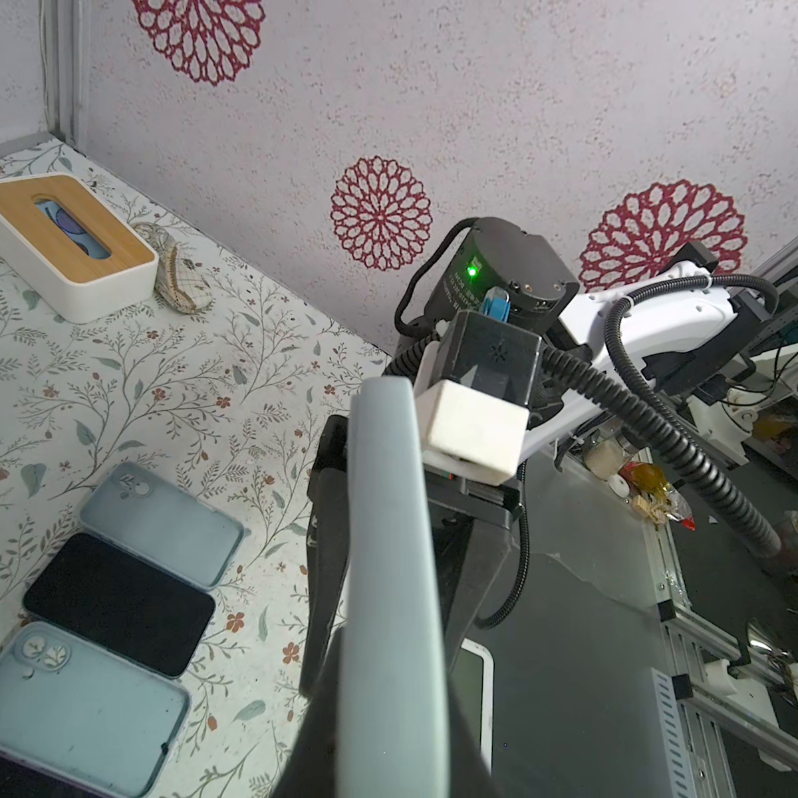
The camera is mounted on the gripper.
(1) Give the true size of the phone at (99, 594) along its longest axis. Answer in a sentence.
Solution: Along its longest axis, the phone at (99, 594) measures 14.6 cm.
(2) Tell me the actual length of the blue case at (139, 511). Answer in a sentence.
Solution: The object referred to as the blue case at (139, 511) is roughly 14.8 cm long.
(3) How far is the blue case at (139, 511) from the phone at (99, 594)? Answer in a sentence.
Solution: Between the blue case at (139, 511) and the phone at (99, 594), the distance is 8.2 cm.
